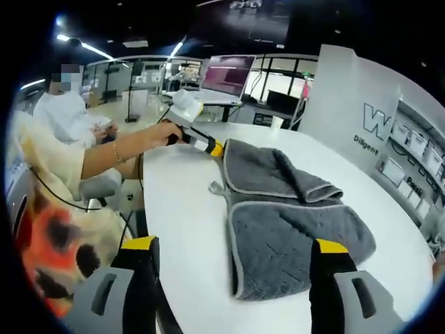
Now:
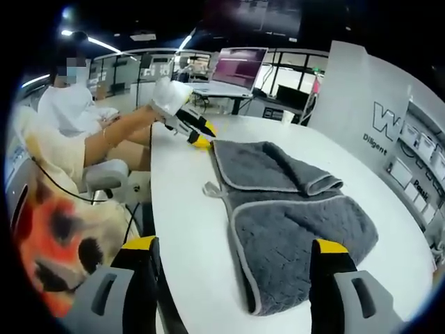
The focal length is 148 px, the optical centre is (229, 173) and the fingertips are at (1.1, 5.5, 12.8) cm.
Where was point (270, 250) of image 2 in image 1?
[260, 242]
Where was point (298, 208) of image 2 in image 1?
[294, 211]
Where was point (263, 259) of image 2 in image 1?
[253, 250]
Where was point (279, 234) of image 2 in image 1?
[272, 231]
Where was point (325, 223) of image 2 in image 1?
[319, 227]
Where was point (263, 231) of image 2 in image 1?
[257, 226]
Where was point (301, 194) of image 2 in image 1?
[299, 200]
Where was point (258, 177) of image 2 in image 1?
[259, 181]
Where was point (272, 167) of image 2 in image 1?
[275, 174]
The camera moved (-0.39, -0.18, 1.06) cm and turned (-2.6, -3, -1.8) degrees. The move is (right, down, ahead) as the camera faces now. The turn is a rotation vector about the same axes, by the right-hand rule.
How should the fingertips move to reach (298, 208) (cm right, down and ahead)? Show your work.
Same point in image 1: (294, 211)
Lens distortion: small
Corrected for the turn = (294, 211) rotated by (2.6, 3, 1.8) degrees = (302, 207)
Shift in x = 302 − 298 = 4 px, too small to triangulate
Estimated depth ≈ 23.8 cm
Right of the camera ≈ 12.3 cm
Down from the camera ≈ 6.3 cm
Offset = (right, down, depth) − fingertips = (12.3, 6.3, 23.8) − (1.1, 5.5, 12.8) = (11.2, 0.8, 11.0) cm
Would closing now pinch that exact spot? no
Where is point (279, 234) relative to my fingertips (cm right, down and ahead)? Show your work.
Same point in image 1: (272, 231)
Lens distortion: small
Corrected for the turn = (272, 231) rotated by (2.6, 3, 1.8) degrees = (278, 226)
Shift in y = 226 − 234 = -8 px, too small to triangulate
Estimated depth ≈ 18.8 cm
Right of the camera ≈ 7.1 cm
Down from the camera ≈ 8.8 cm
Offset = (right, down, depth) − fingertips = (7.1, 8.8, 18.8) − (1.1, 5.5, 12.8) = (6.0, 3.3, 6.0) cm
Would closing now pinch that exact spot? no
